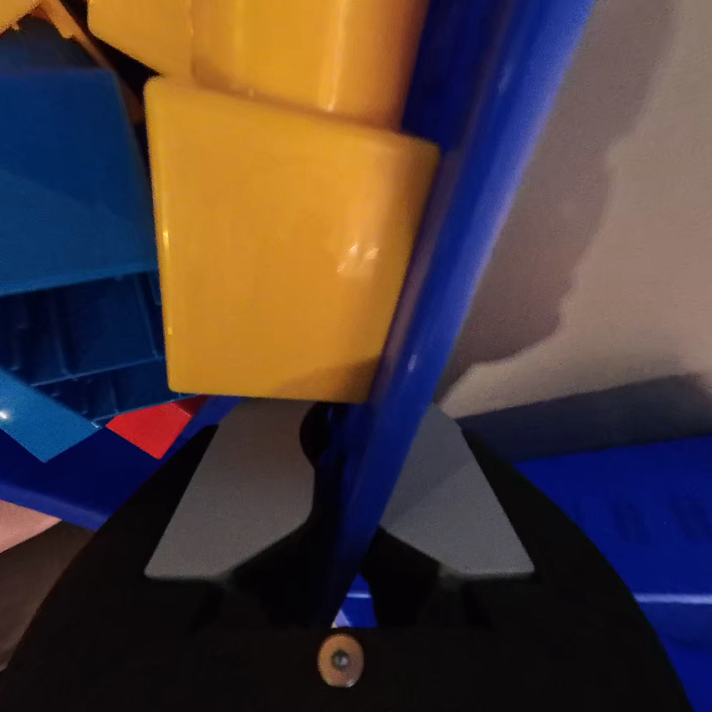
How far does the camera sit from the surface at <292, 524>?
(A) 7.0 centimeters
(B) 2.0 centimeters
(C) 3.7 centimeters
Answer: A
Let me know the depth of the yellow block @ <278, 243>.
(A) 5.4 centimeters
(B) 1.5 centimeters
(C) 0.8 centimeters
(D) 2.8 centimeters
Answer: A
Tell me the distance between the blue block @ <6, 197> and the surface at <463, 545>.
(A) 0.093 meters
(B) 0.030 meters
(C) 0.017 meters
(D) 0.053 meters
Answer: A
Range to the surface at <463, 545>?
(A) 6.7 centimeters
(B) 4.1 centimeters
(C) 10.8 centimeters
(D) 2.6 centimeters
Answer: A
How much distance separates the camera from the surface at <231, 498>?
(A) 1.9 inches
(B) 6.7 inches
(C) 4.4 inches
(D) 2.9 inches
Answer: D
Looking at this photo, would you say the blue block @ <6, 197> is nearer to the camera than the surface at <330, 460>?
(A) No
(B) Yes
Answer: B
